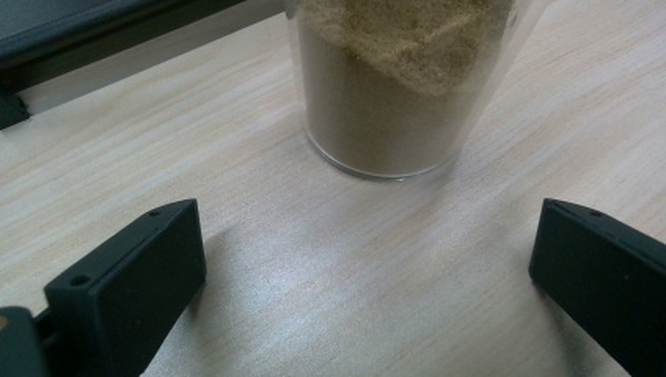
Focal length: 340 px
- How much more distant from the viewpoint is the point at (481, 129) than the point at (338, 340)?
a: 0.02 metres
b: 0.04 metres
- b: 0.04 metres
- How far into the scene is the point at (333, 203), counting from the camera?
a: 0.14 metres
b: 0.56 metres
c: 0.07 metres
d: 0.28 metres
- a: 0.14 metres
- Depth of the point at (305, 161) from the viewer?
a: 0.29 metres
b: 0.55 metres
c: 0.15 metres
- c: 0.15 metres
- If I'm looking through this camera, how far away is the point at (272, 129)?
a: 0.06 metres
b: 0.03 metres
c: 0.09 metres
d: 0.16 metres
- d: 0.16 metres
